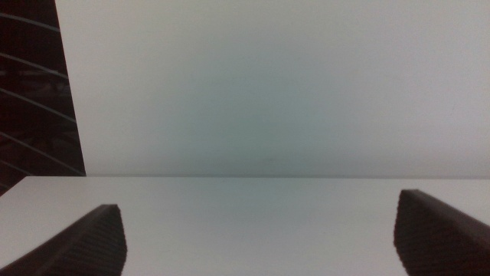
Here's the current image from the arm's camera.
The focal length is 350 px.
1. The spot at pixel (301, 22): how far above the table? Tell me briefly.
The spot at pixel (301, 22) is 10.3 inches above the table.
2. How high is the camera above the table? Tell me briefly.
The camera is 11.3 inches above the table.
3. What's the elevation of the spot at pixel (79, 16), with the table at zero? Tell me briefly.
The spot at pixel (79, 16) is 10.5 inches above the table.
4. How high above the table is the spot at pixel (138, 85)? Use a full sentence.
Relative to the table, the height of the spot at pixel (138, 85) is 6.1 inches.
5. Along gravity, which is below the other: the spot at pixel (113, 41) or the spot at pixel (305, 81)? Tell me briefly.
The one that's lower is the spot at pixel (305, 81).
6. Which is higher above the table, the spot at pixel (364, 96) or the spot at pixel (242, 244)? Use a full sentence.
Of the spot at pixel (364, 96) and the spot at pixel (242, 244), the spot at pixel (364, 96) is higher.
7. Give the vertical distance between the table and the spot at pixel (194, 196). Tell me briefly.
The spot at pixel (194, 196) is 0.0 inches above the table.
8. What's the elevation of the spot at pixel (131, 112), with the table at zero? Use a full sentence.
Relative to the table, the height of the spot at pixel (131, 112) is 4.1 inches.
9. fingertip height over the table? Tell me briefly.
The fingertips are 8.5 inches off the table.
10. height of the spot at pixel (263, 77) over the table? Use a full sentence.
Relative to the table, the height of the spot at pixel (263, 77) is 6.7 inches.
